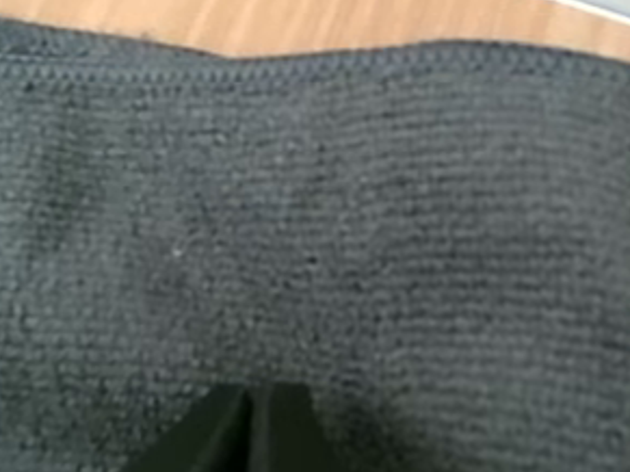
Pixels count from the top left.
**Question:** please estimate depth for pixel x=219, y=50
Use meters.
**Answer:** 0.137 m

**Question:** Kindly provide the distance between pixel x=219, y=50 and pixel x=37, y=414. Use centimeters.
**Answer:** 6.3 cm

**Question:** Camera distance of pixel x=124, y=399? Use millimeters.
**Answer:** 127 mm

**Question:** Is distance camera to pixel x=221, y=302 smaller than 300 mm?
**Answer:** yep

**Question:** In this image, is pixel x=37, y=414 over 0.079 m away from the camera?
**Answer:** yep

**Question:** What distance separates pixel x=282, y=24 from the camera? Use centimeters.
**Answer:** 13.6 cm

